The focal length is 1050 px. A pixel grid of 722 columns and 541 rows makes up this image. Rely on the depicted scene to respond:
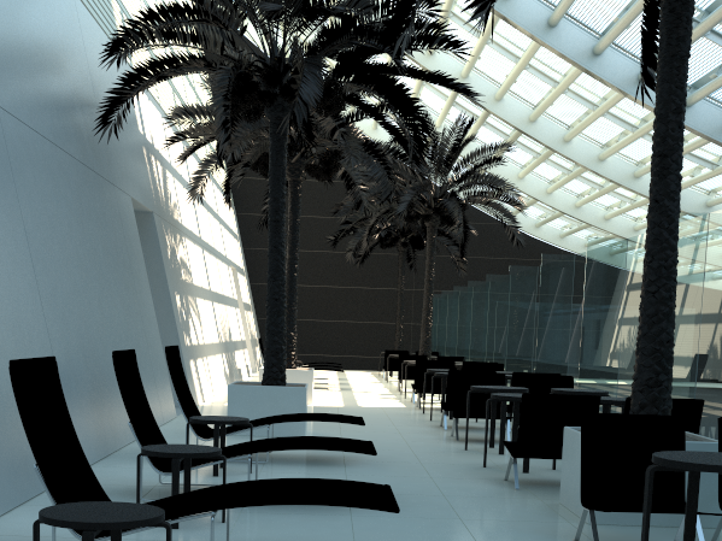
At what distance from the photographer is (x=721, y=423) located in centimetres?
706

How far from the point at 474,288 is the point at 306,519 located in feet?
58.2

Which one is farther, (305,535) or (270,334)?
(270,334)

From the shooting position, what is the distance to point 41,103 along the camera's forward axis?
11334mm

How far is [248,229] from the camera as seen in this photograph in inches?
1521

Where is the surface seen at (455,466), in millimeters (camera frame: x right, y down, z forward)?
(987, 2035, 10837)

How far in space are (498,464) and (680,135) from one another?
4.29 metres

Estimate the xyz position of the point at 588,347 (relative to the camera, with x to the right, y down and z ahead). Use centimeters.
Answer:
(289, 98, 1341)

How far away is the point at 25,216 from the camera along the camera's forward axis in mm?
9651

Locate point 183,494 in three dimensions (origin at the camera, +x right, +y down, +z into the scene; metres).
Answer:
(-1.07, 1.33, 6.19)

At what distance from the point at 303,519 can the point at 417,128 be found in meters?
7.25

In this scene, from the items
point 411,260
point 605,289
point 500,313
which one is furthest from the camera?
point 411,260

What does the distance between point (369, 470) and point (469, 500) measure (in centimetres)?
190

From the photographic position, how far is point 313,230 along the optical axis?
127 ft

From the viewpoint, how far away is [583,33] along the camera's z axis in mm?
20228

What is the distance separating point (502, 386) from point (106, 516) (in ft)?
29.1

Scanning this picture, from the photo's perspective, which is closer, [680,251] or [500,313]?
[680,251]

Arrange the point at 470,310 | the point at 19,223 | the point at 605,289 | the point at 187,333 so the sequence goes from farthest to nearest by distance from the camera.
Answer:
the point at 470,310, the point at 187,333, the point at 605,289, the point at 19,223

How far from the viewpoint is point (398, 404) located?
2048 cm

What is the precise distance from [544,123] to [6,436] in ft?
67.1

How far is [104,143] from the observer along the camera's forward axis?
14537 mm

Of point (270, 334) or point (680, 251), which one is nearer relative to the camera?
point (680, 251)

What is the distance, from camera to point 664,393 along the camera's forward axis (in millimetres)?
8167
